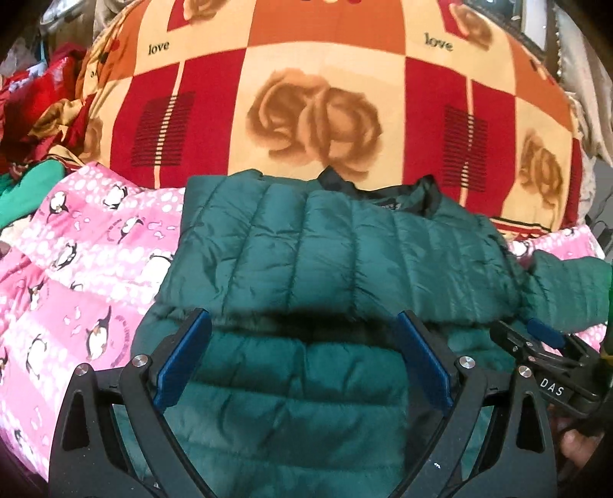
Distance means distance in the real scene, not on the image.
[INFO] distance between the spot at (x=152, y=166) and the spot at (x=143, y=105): 0.140 metres.
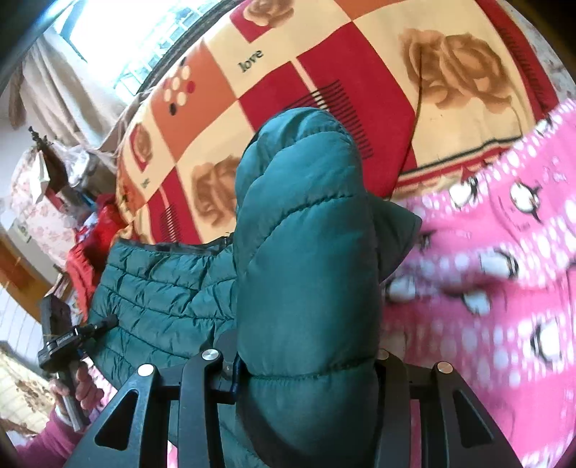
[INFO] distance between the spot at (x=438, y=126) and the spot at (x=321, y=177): 0.290 metres.
